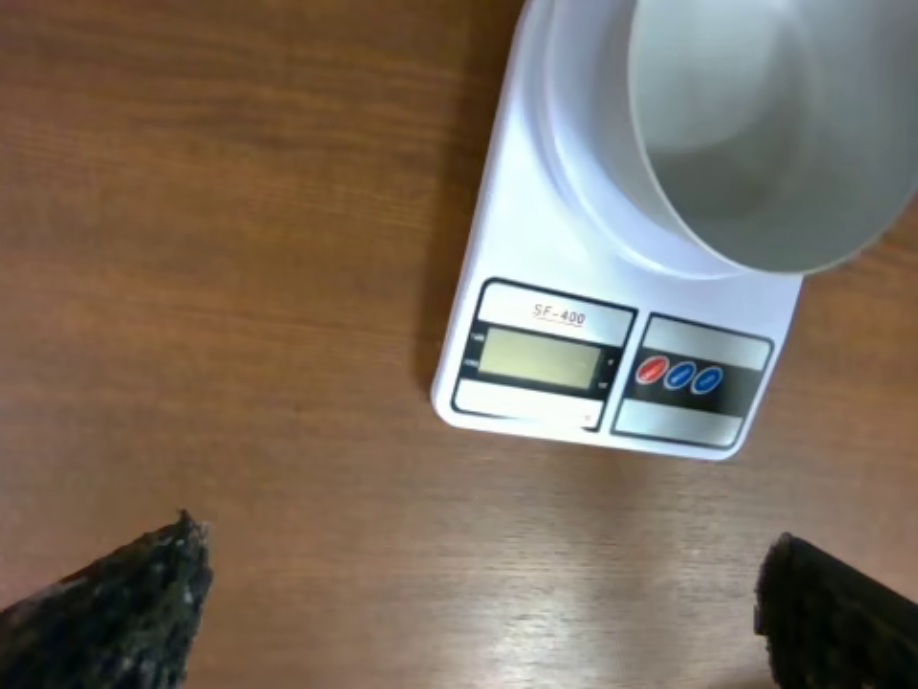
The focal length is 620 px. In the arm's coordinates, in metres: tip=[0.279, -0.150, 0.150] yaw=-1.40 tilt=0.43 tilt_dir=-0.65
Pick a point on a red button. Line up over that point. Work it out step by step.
Red button: pixel (653, 366)
Spot straight below the gripper: (361, 365)
Offset right in the image ~ 0.120 m
Offset up in the image ~ -0.003 m
Image right, in the arm's axes = (cos(yaw), sin(yaw)) = (cos(-1.40), sin(-1.40)) = (0.170, -0.985)
Image up, in the arm's axes = (-sin(yaw), cos(yaw)) = (0.985, 0.170)
Move = offset right * image right + offset up * image up = 0.120 * (0.170, -0.985) + (-0.003) * (0.985, 0.170) = (0.017, -0.119) m
Goal = tip + move = (0.279, -0.150) + (0.017, -0.119) = (0.296, -0.269) m
Distance to move = sqrt(0.017**2 + (-0.119)**2) = 0.120 m
Lined up to begin with (within 0.02 m)? 0.120 >= 0.02, so no
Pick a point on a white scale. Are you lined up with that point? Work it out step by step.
White scale: pixel (614, 337)
Spot straight below the gripper: (361, 365)
Offset right in the image ~ 0.100 m
Offset up in the image ~ 0.010 m
Image right, in the arm's axes = (cos(yaw), sin(yaw)) = (cos(-1.40), sin(-1.40)) = (0.170, -0.985)
Image up, in the arm's axes = (-sin(yaw), cos(yaw)) = (0.985, 0.170)
Move = offset right * image right + offset up * image up = 0.100 * (0.170, -0.985) + 0.010 * (0.985, 0.170) = (0.027, -0.097) m
Goal = tip + move = (0.279, -0.150) + (0.027, -0.097) = (0.306, -0.247) m
Distance to move = sqrt(0.027**2 + (-0.097)**2) = 0.101 m
Lined up (within 0.02 m)? 0.101 >= 0.02, so no
